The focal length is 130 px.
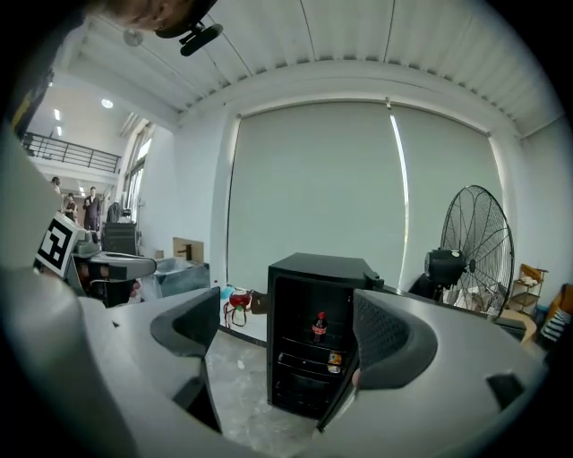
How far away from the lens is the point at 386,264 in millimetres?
971

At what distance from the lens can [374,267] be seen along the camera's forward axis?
999 millimetres

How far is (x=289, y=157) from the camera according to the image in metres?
1.211

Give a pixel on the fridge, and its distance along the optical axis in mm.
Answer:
(318, 269), 468 mm

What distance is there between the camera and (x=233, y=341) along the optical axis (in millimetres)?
1081

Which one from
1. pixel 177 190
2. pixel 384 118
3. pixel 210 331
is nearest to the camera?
pixel 210 331

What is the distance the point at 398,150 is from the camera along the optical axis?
36.29 inches

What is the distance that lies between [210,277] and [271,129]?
1.666 meters

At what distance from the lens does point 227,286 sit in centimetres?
140.5

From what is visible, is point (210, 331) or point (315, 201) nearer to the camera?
point (210, 331)

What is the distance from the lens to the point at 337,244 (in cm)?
108.9

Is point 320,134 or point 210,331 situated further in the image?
point 320,134

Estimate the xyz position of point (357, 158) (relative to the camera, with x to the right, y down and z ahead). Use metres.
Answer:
(0.629, -0.589, 1.035)

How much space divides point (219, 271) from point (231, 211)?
655 millimetres

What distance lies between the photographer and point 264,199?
1.283 m

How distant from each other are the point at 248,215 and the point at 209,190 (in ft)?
1.544

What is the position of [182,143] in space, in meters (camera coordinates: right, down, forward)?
(-1.451, -1.154, 1.445)

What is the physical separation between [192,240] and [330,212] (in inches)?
55.80
